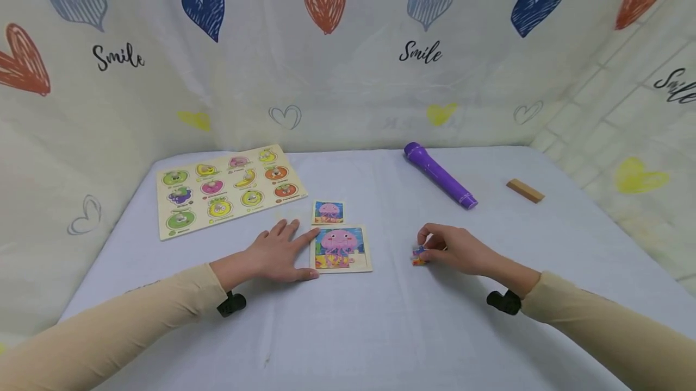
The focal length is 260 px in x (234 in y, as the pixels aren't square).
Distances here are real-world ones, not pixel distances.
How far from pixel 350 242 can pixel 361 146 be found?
334 millimetres

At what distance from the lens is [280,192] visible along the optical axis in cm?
56.9

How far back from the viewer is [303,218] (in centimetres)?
52.7

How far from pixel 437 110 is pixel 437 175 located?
0.628ft

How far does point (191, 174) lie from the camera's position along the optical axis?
60.6 cm

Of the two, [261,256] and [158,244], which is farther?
[158,244]

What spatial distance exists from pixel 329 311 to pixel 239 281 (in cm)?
14.9

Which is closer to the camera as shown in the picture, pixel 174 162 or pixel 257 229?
pixel 257 229

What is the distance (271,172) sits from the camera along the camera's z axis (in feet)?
2.017

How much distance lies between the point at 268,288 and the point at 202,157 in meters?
0.434

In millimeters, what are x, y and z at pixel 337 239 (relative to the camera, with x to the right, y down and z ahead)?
(-5, 93, 488)

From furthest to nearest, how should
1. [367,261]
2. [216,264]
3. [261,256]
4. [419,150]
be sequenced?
[419,150]
[367,261]
[261,256]
[216,264]

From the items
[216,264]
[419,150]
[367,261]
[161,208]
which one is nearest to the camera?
[216,264]

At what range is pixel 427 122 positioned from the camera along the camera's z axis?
0.667 m

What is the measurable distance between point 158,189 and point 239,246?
0.270 metres

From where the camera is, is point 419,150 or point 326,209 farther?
point 419,150

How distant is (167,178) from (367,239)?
0.487 metres

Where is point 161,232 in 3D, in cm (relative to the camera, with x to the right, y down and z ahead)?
(-34.5, 7.9, 49.4)

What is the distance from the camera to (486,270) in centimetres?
35.6

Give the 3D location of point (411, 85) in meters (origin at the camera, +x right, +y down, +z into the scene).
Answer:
(0.166, -0.282, 0.590)

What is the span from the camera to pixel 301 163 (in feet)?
2.117

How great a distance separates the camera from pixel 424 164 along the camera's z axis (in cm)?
62.2

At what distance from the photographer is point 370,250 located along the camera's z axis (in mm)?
472
